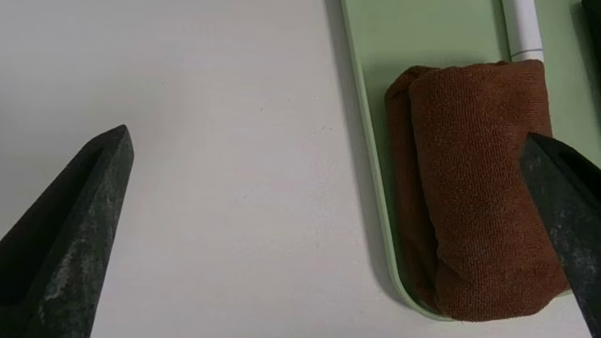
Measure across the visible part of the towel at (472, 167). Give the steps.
Real size ~ 12.5 cm
Edge pixels: (461, 67), (489, 320)
Apparent size = sqrt((489 - 461)**2 + (320 - 67)**2) = 255 px
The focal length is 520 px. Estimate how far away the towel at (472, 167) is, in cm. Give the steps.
Depth = focal length * real size / apparent size = 520 * 12.5 / 255 = 25.5 cm
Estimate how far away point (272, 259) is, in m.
0.286
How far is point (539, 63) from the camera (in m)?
0.273
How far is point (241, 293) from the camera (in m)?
0.281
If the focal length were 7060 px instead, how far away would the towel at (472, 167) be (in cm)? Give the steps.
Depth = focal length * real size / apparent size = 7060 * 12.5 / 255 = 346.1 cm
